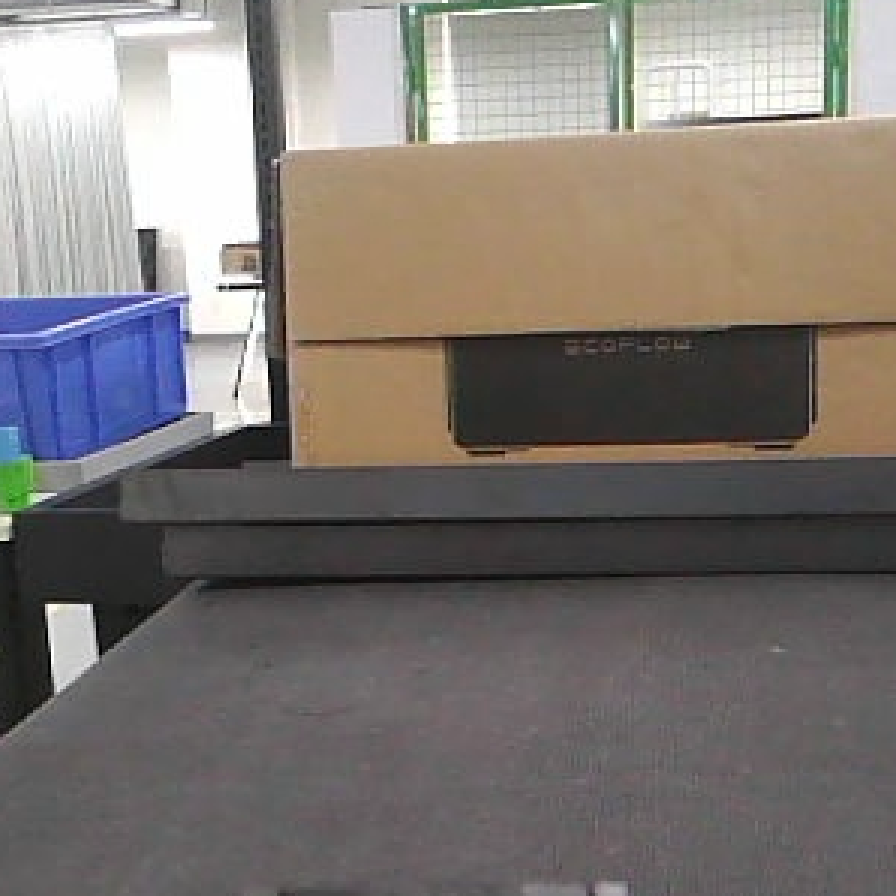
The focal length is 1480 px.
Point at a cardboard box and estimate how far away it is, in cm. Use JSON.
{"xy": [720, 290], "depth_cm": 102.3}
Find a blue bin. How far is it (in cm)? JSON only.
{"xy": [85, 371], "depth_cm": 158.8}
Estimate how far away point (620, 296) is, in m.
1.032
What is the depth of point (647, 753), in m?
0.695
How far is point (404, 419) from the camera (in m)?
1.077
